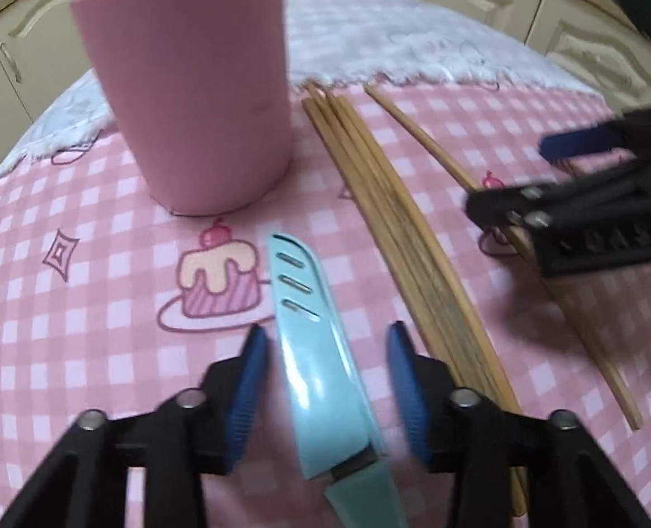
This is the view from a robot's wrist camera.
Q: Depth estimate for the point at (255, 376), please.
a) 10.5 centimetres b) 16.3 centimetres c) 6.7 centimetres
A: a
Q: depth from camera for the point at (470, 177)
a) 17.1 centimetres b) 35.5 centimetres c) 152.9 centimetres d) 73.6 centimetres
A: a
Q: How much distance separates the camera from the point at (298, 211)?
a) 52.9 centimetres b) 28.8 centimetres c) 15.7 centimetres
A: c
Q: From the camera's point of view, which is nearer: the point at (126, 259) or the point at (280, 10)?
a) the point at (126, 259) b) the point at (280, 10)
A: b
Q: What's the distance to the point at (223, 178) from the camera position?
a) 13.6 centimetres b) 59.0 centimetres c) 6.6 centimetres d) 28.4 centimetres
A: a
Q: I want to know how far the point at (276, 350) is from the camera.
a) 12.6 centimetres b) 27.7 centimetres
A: a
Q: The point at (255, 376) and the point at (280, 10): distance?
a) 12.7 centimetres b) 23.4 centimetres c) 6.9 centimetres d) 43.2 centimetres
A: a
